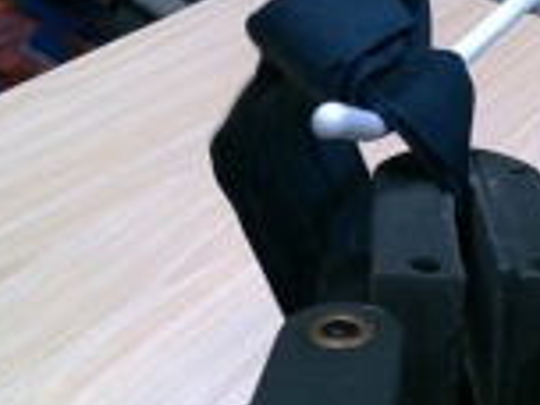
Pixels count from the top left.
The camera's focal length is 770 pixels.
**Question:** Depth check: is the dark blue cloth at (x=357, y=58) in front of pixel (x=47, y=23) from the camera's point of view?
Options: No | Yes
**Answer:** Yes

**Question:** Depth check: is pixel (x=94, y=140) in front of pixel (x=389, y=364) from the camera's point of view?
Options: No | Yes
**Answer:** No

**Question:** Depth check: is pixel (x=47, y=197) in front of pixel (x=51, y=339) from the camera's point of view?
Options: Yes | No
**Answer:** No

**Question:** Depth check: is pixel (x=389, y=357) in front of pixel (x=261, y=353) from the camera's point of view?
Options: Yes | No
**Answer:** Yes

